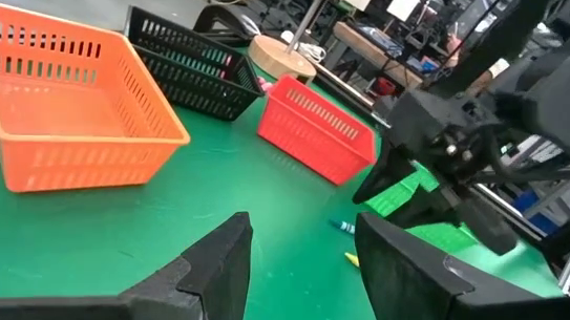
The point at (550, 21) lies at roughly 11 in from the camera.
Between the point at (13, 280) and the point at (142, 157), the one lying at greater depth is the point at (142, 157).
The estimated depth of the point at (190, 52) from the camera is 17 in.
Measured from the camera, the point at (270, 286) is 10 in away.
